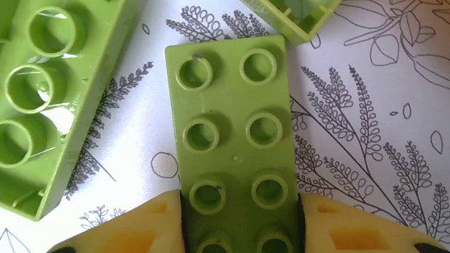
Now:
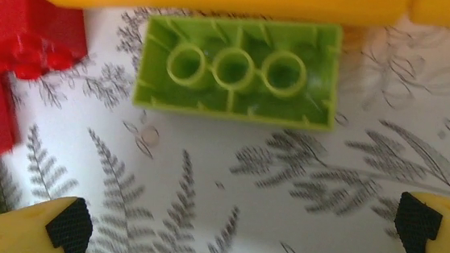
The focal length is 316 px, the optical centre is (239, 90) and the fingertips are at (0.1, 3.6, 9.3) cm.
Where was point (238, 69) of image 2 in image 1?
out of view
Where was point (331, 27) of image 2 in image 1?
out of view
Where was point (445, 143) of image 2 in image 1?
[389, 122]
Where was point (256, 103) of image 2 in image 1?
out of view
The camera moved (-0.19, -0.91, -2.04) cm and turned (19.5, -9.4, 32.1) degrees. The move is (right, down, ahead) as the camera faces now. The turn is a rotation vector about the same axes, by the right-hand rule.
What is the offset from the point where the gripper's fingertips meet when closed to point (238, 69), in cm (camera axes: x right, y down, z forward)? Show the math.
Same point in image 1: out of view, so can't triangulate
Depth ≈ 10.6 cm
Right of the camera = (x - centre x) * depth / focal length = (238 - 239) * 10.6 / 316 = 0.0 cm
Down from the camera = (y - centre y) * depth / focal length = (69 - 90) * 10.6 / 316 = -0.7 cm
From the fingertips = (right, down, depth) - fingertips = (0.0, -0.7, 10.6) - (0.1, 3.6, 9.3) = (-0.1, -4.3, 1.3) cm
Between the fingers? no
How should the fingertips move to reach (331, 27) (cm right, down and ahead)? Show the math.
Same point in image 1: out of view, so can't triangulate
Depth ≈ 9.2 cm
Right of the camera = (x - centre x) * depth / focal length = (331 - 239) * 9.2 / 316 = 2.7 cm
Down from the camera = (y - centre y) * depth / focal length = (27 - 90) * 9.2 / 316 = -1.8 cm
From the fingertips = (right, down, depth) - fingertips = (2.7, -1.8, 9.2) - (0.1, 3.6, 9.3) = (2.6, -5.4, -0.1) cm
Between the fingers? no
